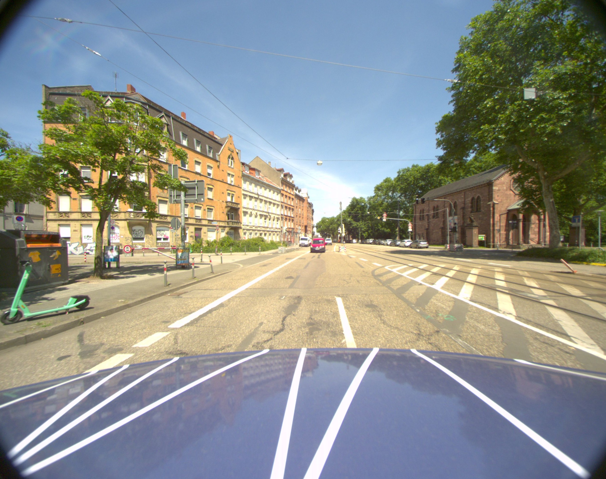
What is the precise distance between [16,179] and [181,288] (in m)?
5.66

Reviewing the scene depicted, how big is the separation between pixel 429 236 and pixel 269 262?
40325 mm

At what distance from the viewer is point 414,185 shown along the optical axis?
56.8 metres

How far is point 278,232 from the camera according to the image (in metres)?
54.2

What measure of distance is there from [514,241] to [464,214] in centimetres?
736

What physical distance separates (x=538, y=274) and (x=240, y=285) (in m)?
11.8

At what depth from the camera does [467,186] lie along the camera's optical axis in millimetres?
34469

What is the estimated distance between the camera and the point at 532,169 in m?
18.1

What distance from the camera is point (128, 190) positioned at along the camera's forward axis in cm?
884

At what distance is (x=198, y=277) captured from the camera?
9530mm

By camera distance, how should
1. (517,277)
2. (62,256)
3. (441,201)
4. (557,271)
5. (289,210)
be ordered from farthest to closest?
(289,210), (441,201), (557,271), (517,277), (62,256)

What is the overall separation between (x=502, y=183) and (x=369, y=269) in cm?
3352

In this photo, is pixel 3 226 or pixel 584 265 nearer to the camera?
pixel 584 265

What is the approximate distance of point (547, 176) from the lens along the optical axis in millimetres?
16583

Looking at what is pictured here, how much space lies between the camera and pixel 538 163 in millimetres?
16865

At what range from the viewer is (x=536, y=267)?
10465mm

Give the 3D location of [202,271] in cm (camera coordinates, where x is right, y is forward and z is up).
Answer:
(-551, 1152, -158)

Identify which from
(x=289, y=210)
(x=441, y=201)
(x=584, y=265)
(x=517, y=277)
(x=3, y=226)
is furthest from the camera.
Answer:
(x=289, y=210)

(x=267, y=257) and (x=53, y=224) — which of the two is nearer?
(x=267, y=257)

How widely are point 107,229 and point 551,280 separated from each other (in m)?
35.7

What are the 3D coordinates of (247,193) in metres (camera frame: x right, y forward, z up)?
(-11.42, 43.12, 9.76)

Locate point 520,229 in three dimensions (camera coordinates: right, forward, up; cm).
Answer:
(2948, 2905, 175)
